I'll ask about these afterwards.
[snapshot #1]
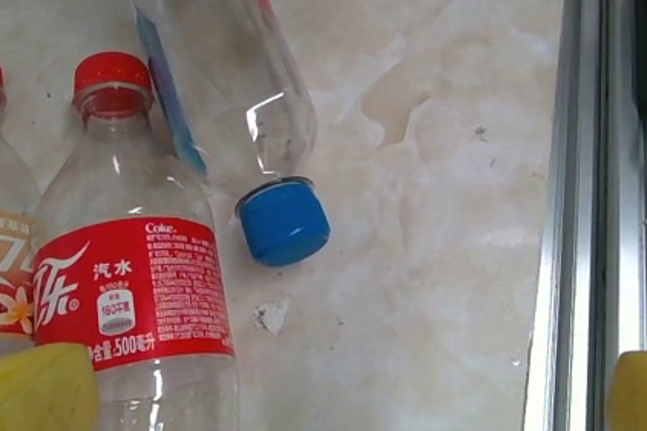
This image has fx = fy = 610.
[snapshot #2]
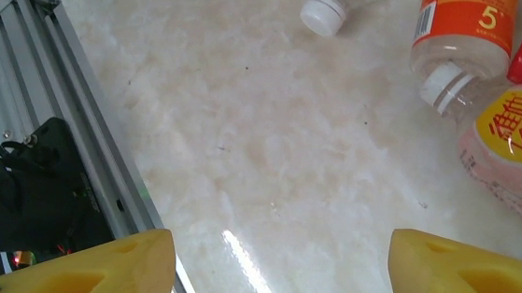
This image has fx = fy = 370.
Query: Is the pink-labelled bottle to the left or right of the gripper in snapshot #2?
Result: right
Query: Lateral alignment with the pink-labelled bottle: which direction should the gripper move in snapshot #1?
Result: left
